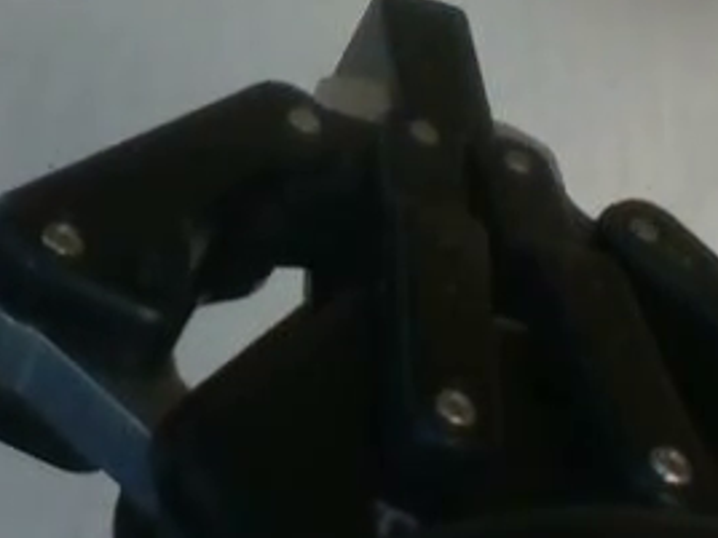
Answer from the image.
(1) What's the distance from my viewpoint to the surface at 30,57, in m?
Solution: 0.385
(2) Could you check if the surface at 625,113 is closer to the camera than 0.2 m? (Y/N)
Solution: N.
(3) Let me know whether the surface at 505,52 is farther from the camera than 0.2 m. (Y/N)
Solution: Y.
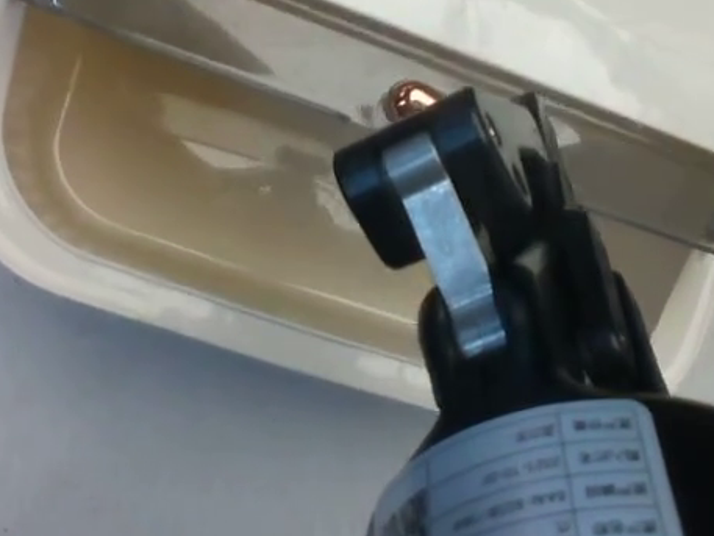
(4) What's the distance from my viewpoint to the surface at 100,72, in m?
Solution: 0.504
(5) Could you check if the surface at 149,241 is closer to the camera than 0.8 m? (Y/N)
Solution: Y.
(6) Let me know whether the surface at 128,438 is farther from the camera than 1 m. (Y/N)
Solution: N.
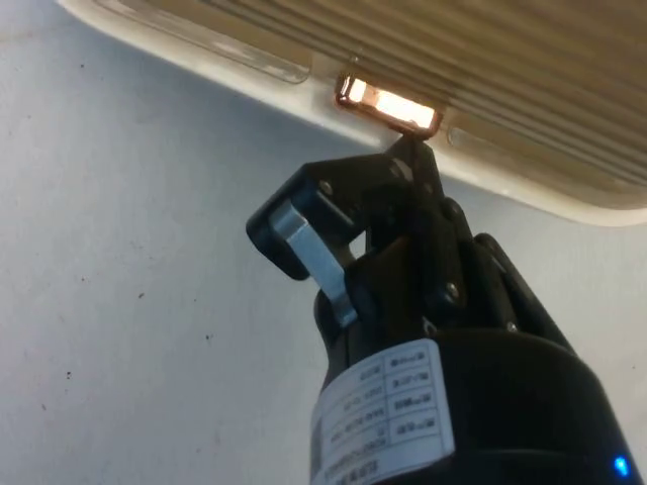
(7) What's the distance from my viewpoint to the surface at 330,137, in m?
Solution: 0.414
(8) Could you check if the surface at 276,321 is closer to the camera than 0.2 m? (Y/N)
Solution: N.
(9) Let me know whether the surface at 40,279 is farther from the camera than 0.2 m. (Y/N)
Solution: Y.
